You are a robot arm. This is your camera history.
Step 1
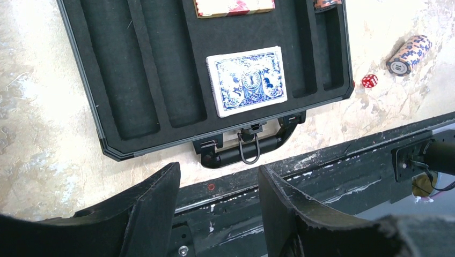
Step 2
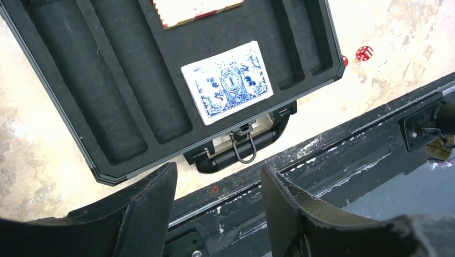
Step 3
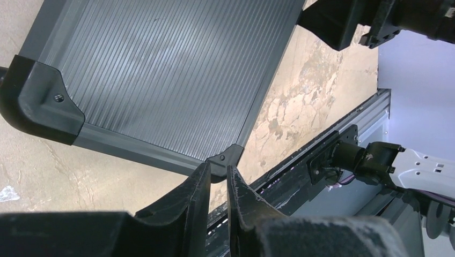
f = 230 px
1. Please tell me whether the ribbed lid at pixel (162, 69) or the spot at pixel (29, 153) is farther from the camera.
The spot at pixel (29, 153).
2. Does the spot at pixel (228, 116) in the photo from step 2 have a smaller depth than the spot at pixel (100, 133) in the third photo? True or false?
False.
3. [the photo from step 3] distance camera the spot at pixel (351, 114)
About 0.598 m.
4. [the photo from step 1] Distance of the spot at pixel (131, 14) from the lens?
About 0.221 m.
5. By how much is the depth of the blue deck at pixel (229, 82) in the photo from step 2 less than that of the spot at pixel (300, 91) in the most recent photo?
0.201 m.
